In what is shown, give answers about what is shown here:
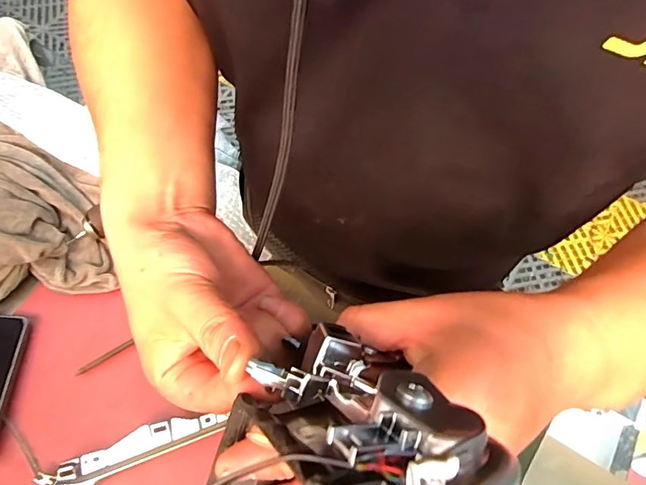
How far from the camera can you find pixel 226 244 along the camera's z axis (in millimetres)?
270

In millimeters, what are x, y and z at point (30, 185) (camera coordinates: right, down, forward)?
(-375, -73, 561)

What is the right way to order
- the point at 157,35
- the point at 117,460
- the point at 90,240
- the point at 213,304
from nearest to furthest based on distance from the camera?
the point at 213,304 → the point at 157,35 → the point at 117,460 → the point at 90,240

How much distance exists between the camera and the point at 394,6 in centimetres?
19.2

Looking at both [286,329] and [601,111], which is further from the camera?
[286,329]

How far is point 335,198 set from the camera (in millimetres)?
325

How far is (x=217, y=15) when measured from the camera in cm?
24.9

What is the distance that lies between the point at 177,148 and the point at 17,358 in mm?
395

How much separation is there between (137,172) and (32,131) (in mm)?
460

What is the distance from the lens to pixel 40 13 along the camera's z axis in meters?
1.864

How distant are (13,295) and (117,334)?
144 millimetres

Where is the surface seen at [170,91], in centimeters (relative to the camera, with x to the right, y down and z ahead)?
(-10.0, -9.8, 29.4)

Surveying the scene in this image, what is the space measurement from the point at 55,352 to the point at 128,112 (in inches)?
15.11

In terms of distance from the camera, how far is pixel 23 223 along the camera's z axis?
0.534 metres

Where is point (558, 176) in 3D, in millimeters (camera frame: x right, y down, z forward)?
(114, -32, 237)

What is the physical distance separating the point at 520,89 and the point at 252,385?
0.546 ft

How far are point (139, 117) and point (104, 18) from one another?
3.13 inches

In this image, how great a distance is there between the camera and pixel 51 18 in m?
1.857

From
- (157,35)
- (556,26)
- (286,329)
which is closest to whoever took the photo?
(556,26)

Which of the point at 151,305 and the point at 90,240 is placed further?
the point at 90,240

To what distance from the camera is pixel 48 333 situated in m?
0.536

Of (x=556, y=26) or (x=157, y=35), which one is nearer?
(x=556, y=26)

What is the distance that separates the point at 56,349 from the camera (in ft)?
1.737
